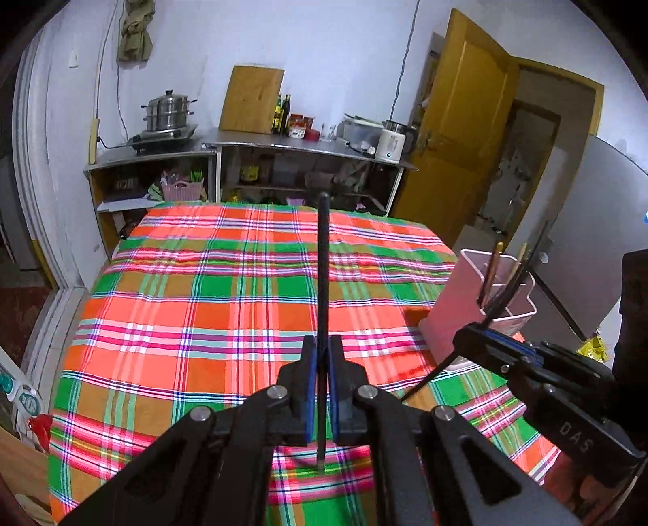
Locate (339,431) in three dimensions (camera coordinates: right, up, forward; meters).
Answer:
(0.006, -0.046, 0.065)

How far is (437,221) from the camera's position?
1.760m

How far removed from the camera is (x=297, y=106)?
50.07 inches

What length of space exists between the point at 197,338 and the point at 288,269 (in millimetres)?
174

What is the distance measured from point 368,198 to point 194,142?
1.174 m

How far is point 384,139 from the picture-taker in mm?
1171

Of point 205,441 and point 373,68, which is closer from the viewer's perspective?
point 205,441

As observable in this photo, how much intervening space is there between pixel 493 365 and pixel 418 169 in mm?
1587

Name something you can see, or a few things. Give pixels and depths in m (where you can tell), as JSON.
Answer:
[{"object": "black chopstick", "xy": [323, 267]}, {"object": "pink divided utensil holder", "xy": [466, 300], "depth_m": 0.263}, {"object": "steamer pot", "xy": [169, 111], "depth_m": 0.844}, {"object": "yellow door", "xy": [458, 134], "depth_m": 1.276}, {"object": "kettle", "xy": [392, 142], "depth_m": 1.158}]

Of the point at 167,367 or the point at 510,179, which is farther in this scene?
the point at 510,179

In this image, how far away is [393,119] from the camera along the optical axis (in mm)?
1468

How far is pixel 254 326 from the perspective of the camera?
0.293 metres

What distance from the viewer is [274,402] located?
73 millimetres

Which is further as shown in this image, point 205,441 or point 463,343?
point 463,343

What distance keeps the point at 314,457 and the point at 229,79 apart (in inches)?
66.05

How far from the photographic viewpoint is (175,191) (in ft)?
3.294

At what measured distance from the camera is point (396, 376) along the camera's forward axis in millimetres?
280

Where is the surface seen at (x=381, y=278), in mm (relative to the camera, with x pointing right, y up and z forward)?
(105, -1, 417)
